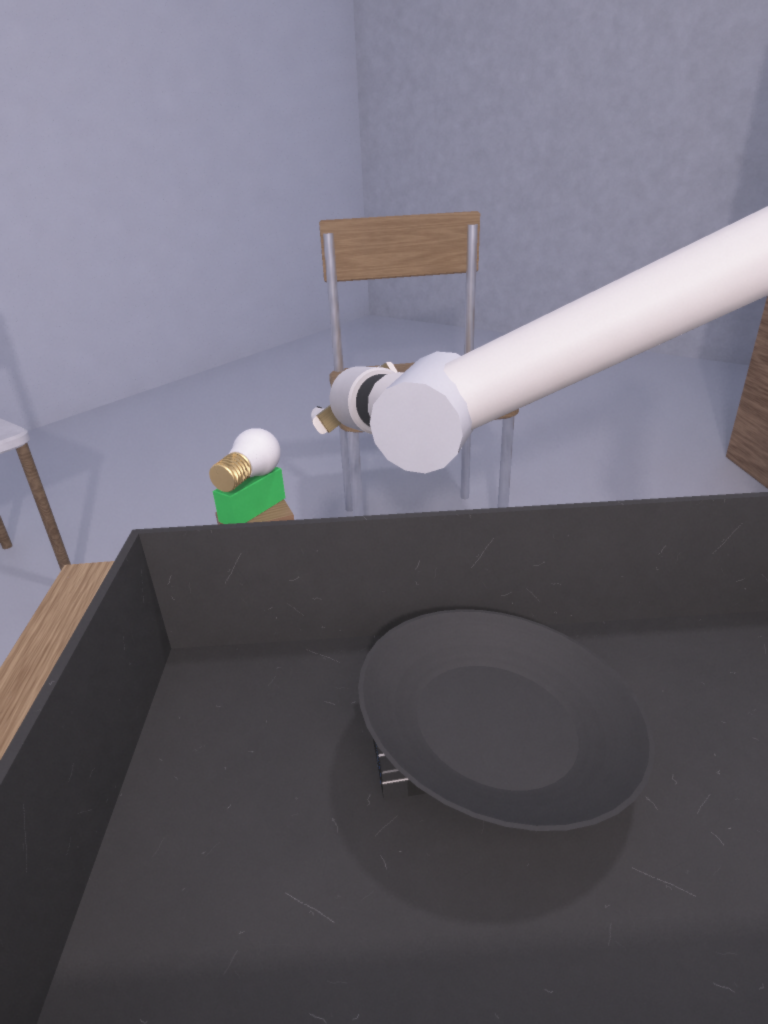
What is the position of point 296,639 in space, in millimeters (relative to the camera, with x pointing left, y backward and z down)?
(75, -537, 110)

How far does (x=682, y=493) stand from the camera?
201.2cm

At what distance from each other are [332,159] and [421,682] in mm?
3952

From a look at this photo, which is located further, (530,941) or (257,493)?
(257,493)

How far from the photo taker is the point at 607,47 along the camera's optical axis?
287.9cm

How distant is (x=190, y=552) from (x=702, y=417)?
2.551 meters

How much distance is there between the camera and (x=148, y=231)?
2910mm

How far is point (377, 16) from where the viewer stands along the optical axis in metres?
3.451

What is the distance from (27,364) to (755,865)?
298.3 cm

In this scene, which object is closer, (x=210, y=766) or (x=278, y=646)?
(x=210, y=766)

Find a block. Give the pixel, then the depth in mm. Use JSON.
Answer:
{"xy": [250, 498], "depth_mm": 545}

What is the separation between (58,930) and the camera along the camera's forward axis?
33.0 centimetres

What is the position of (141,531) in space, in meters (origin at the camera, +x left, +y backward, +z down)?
(0.187, -0.479, 0.015)

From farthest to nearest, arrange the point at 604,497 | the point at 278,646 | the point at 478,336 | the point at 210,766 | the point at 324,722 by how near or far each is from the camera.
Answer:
the point at 478,336 → the point at 604,497 → the point at 278,646 → the point at 324,722 → the point at 210,766

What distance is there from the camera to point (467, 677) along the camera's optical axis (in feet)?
1.473

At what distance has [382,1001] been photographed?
1.010ft

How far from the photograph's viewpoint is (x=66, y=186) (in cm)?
257.5

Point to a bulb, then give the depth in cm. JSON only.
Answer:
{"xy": [246, 459], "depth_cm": 51.9}

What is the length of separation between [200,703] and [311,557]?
0.461 ft
